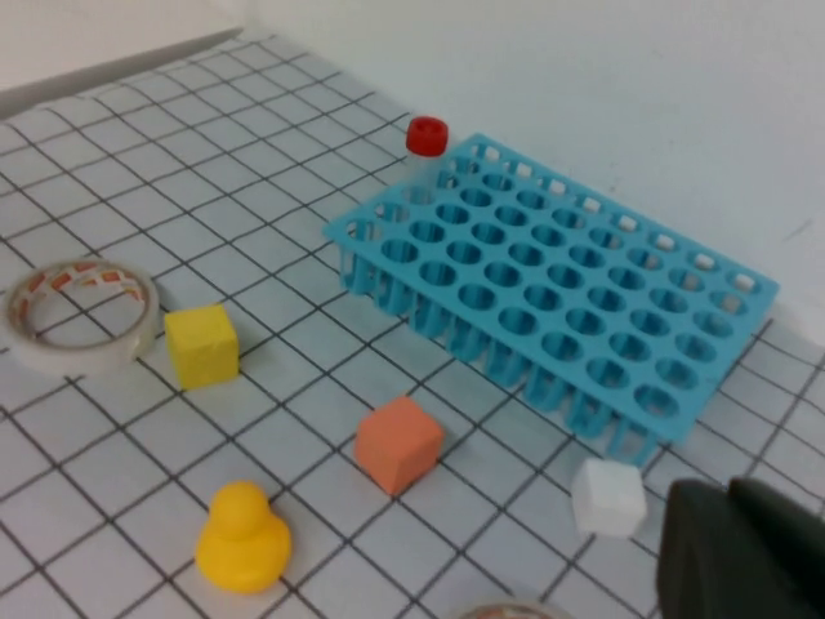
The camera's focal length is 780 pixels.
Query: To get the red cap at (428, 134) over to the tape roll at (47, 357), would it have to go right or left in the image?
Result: left
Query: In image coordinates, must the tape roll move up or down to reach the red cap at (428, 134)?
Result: up
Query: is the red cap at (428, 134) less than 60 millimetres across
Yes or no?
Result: yes
